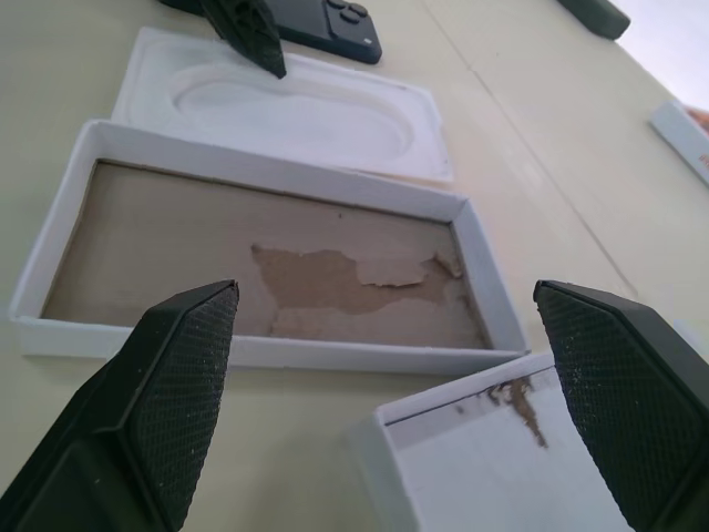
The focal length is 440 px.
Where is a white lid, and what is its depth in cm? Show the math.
Location: (328, 115)
Endpoints: (126, 73), (441, 137)
Apparent size = √((441 − 126)² + (137 − 73)²) = 321 px
Physical size ≈ 21.2 cm
Depth = focal length × physical size ÷ apparent size = 440 × 21.2 ÷ 321 = 29.1 cm
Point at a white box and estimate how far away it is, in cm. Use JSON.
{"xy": [102, 139], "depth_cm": 19.7}
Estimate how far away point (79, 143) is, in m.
0.18
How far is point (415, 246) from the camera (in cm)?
24.8
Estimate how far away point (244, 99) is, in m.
0.27
